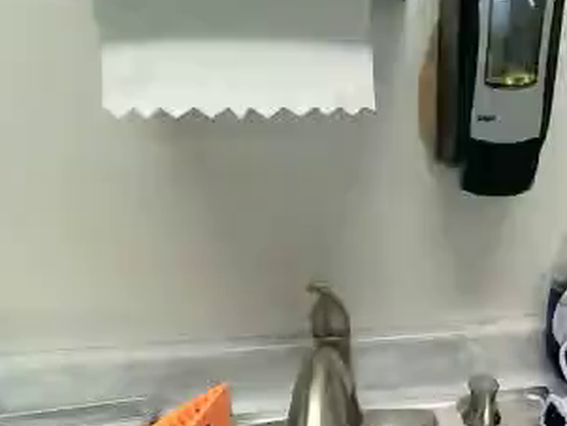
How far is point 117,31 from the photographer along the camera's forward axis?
39.0 centimetres

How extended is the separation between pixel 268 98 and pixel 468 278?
39.8 centimetres

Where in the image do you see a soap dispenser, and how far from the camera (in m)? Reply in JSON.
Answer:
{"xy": [513, 27], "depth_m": 0.436}

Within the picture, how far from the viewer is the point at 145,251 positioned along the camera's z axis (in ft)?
2.13

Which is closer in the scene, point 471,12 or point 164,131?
point 471,12

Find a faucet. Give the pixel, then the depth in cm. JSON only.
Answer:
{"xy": [321, 385], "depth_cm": 37.4}

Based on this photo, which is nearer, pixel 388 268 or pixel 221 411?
pixel 221 411

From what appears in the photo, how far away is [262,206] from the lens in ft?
2.02

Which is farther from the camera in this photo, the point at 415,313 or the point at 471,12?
the point at 415,313

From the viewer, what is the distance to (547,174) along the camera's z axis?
551mm

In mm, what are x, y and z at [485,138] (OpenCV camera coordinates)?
(214, -83, 466)

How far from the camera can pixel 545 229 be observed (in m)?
0.57

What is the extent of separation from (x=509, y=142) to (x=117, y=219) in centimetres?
48.3

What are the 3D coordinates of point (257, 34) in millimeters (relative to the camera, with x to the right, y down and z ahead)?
(-15, -128, 374)

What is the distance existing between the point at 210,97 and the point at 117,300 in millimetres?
394

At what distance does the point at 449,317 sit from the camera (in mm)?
629

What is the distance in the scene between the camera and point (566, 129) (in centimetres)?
53.3

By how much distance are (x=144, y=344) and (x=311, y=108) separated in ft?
1.54

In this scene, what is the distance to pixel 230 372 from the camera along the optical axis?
659 mm
